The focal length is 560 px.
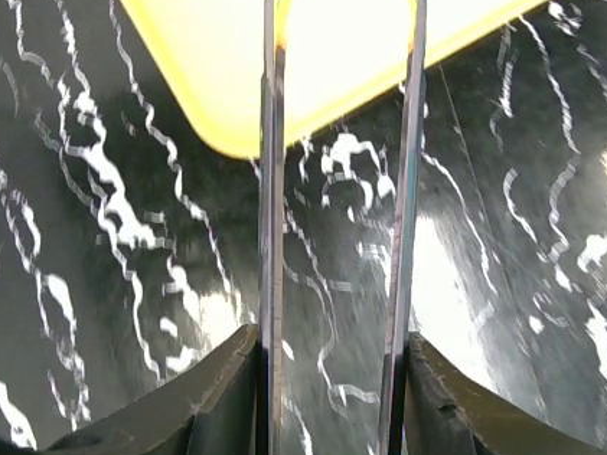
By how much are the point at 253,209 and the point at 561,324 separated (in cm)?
18.8

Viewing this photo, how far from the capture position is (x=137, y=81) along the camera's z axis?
31.9cm

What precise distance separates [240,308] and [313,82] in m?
0.13

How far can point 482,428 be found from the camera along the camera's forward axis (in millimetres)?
80

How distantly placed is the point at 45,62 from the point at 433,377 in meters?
0.30

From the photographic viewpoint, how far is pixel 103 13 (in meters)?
0.32

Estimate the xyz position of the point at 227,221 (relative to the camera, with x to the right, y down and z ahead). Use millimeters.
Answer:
(-42, -3, 319)

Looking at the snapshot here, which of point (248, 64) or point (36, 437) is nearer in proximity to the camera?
point (248, 64)

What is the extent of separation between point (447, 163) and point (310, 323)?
4.65 inches

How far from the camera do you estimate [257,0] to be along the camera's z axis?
31.0 cm

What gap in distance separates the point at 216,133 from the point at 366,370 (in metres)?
0.16

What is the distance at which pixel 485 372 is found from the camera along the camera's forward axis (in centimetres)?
31.4

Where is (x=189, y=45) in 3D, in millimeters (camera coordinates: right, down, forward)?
(-60, -97, 313)

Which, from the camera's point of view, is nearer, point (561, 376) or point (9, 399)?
point (561, 376)

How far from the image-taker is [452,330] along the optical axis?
0.31 metres

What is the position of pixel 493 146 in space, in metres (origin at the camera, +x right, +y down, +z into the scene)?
(0.105, -0.045, 0.308)

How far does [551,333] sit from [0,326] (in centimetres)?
31.8

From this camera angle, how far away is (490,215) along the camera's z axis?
310mm

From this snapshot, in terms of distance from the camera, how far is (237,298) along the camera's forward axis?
32.1 centimetres

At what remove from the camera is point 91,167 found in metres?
0.32
